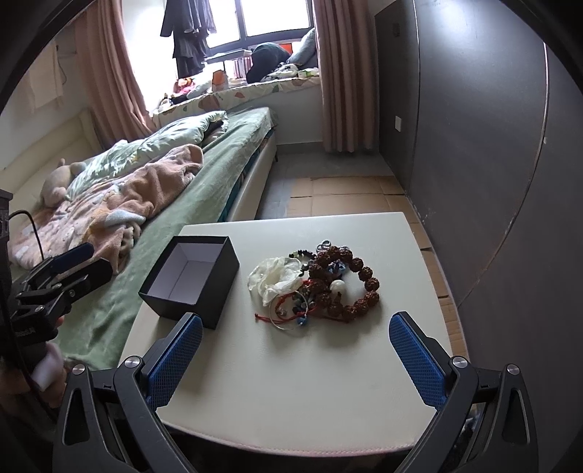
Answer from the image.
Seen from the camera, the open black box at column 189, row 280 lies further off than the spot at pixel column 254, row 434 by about 15.8 centimeters.
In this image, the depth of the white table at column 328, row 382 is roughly 20.2 centimeters.
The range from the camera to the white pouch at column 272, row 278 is 29.6 centimeters.
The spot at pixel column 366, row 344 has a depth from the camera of 22.5 centimeters.
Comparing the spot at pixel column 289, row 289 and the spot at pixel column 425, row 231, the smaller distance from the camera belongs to the spot at pixel column 289, row 289.
